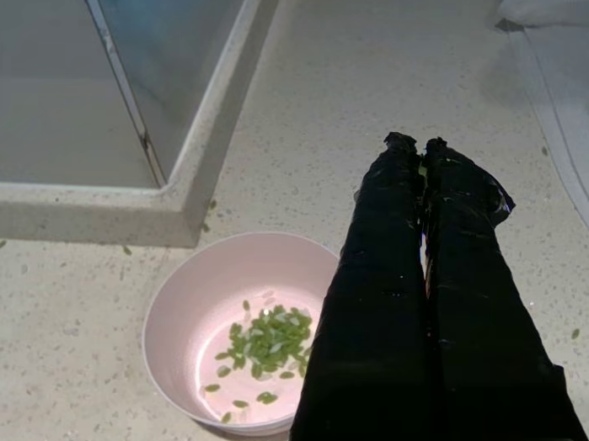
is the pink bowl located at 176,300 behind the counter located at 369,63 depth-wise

no

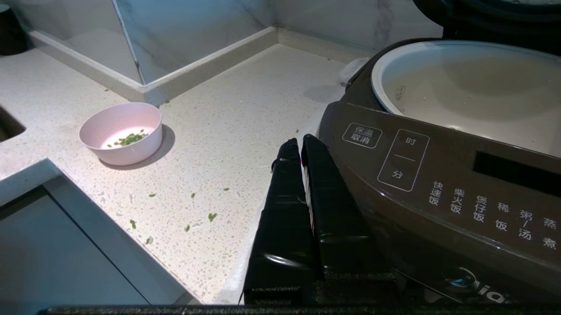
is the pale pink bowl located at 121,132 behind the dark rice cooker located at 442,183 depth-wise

yes

